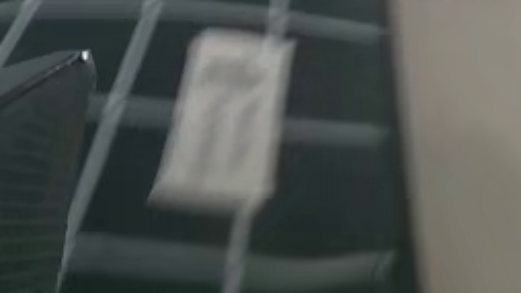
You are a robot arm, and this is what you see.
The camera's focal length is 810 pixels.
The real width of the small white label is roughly 3 centimetres.
